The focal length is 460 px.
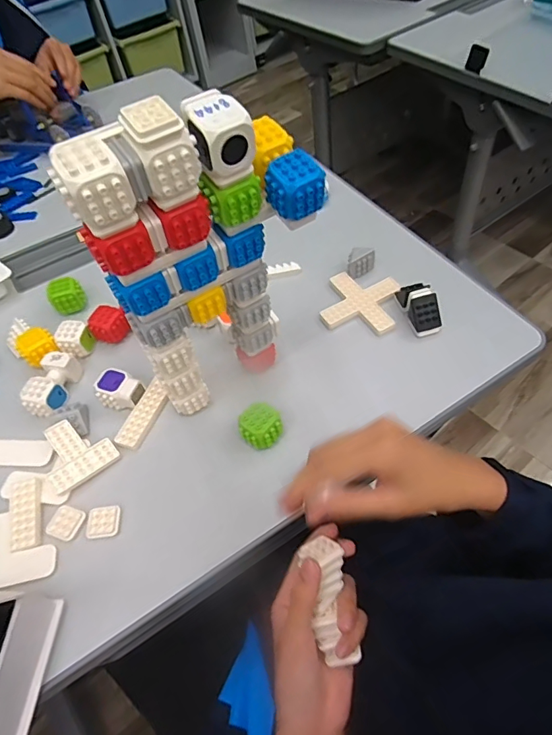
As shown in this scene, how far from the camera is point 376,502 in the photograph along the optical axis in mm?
303

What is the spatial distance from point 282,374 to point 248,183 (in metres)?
0.23

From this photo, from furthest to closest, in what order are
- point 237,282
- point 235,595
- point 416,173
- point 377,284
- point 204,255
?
point 416,173 → point 377,284 → point 235,595 → point 237,282 → point 204,255

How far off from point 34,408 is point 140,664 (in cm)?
28.4

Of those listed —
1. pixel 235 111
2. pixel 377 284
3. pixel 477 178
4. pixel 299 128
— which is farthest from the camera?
pixel 299 128

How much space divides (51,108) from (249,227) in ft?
2.35

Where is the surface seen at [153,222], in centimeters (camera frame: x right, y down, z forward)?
(-7.3, -8.7, 29.5)

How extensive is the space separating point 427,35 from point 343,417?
1136 millimetres

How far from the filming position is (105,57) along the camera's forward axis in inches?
83.94

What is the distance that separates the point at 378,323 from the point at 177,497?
0.925 feet

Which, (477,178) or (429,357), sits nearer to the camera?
(429,357)

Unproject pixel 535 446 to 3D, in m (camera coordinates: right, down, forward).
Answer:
(0.638, 0.197, 1.071)

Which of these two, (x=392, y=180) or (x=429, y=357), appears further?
(x=392, y=180)

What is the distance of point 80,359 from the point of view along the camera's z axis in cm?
54.1

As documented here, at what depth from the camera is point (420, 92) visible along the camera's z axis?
5.349ft

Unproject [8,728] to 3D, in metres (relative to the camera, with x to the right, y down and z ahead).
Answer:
(-0.186, 0.255, 0.325)

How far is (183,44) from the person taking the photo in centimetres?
228.5

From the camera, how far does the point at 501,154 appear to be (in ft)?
3.69

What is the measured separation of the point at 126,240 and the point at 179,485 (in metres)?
0.24

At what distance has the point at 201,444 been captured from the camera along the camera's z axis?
18.18 inches

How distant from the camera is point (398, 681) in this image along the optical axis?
13.09 inches

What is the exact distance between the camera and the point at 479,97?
91.4 cm
